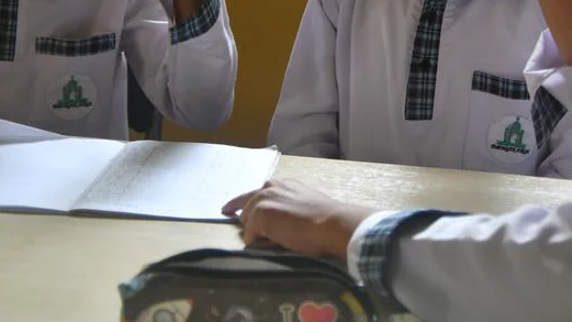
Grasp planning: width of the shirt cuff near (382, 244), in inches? 3.5 in
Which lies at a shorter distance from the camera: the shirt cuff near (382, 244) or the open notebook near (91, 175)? The shirt cuff
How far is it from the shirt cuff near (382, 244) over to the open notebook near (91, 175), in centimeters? 46.3 cm
